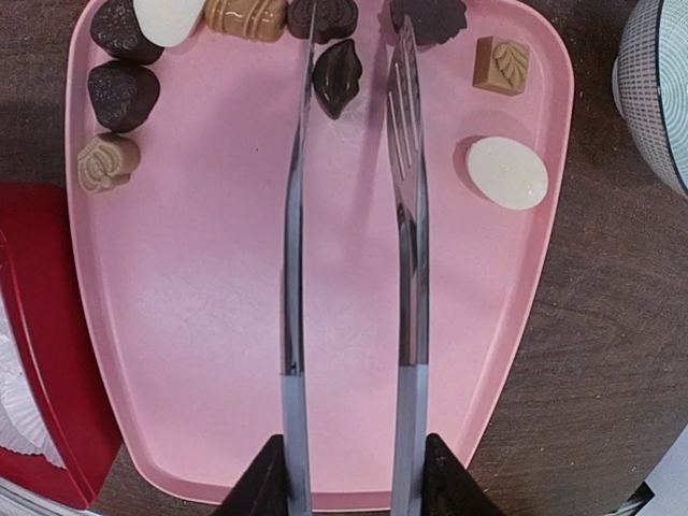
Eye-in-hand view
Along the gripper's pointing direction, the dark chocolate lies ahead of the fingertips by 7.3 cm.
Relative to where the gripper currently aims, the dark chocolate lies 0.6 cm to the left and 9.7 cm up.
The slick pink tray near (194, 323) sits 10.9 cm from the gripper's fingertips.
